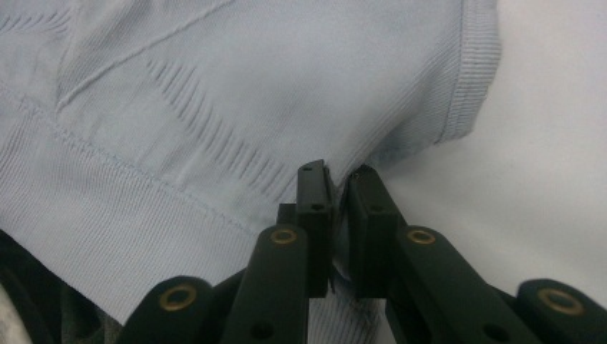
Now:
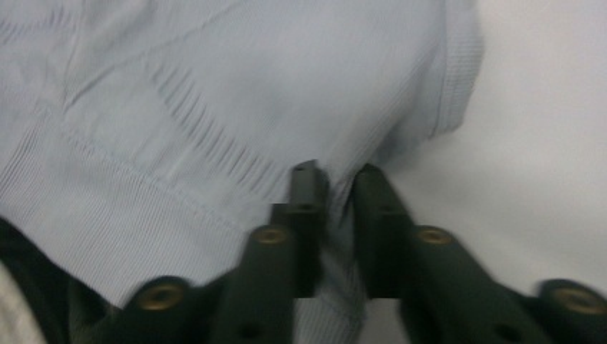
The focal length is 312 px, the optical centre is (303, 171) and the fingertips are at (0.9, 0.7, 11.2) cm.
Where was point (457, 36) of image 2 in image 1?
[473, 41]
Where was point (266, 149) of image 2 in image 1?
[275, 150]
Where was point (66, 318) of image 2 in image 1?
[59, 331]
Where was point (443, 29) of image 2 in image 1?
[458, 32]
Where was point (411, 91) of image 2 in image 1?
[418, 94]
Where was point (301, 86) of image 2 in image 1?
[309, 85]
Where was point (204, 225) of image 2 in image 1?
[213, 228]
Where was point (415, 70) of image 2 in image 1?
[425, 74]
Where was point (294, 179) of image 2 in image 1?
[301, 180]
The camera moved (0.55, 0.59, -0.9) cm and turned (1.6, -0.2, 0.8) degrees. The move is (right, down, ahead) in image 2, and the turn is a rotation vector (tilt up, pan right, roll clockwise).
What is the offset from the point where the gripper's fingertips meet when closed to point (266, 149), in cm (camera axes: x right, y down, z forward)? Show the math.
Match in image 1: (275, 150)
Lens distortion: small
Corrected for the turn = (275, 150) rotated by (-1.6, 0.2, -0.8) degrees = (276, 159)
Parallax in x = 276 - 266 = 10 px
Pixels from centre = 276 - 303 = -27 px
Depth = (focal length * move right - pixels from centre * move ahead) / parallax = (312 * 0.55 - (-27) * (-0.9)) / 10 = (171.6 - 24.3) / 10 = 147.3 / 10 = 14.7 cm
Right of the camera = (x - centre x) * depth / focal length = (266 - 303) * 14.7 / 312 = -1.7 cm
Down from the camera = (y - centre y) * depth / focal length = (149 - 171) * 14.7 / 312 = -1.0 cm
Offset = (right, down, depth) - fingertips = (-1.7, -1.0, 14.7) - (0.9, 0.7, 11.2) = (-2.6, -1.7, 3.5) cm
Would the fingertips close on that exact spot? no
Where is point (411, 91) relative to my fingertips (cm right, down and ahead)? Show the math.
Match in image 1: (418, 94)
Lens distortion: small
Corrected for the turn = (418, 94) rotated by (-1.6, 0.2, -0.8) degrees = (417, 101)
Parallax in y = 101 - 91 = 10 px
Pixels from centre = 101 - 171 = -70 px
Depth = (focal length * move down - pixels from centre * move ahead) / parallax = (312 * 0.59 - (-70) * (-0.9)) / 10 = (184.08 - 63) / 10 = 121.08 / 10 = 12.1 cm
Right of the camera = (x - centre x) * depth / focal length = (411 - 303) * 12.1 / 312 = 4.2 cm
Down from the camera = (y - centre y) * depth / focal length = (91 - 171) * 12.1 / 312 = -3.1 cm
Offset = (right, down, depth) - fingertips = (4.2, -3.1, 12.1) - (0.9, 0.7, 11.2) = (3.3, -3.8, 0.9) cm
Would the fingertips close on that exact spot? no
